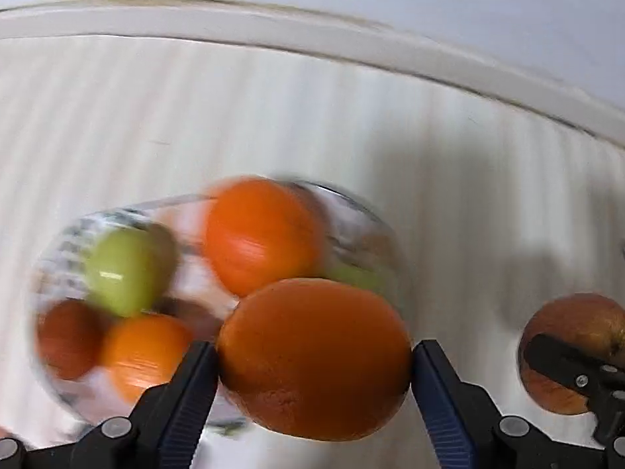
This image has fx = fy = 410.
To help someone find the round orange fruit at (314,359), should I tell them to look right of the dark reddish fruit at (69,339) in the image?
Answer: yes
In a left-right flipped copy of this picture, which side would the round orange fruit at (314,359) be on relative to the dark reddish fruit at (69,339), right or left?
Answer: left
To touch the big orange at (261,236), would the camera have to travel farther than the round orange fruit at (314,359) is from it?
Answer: yes
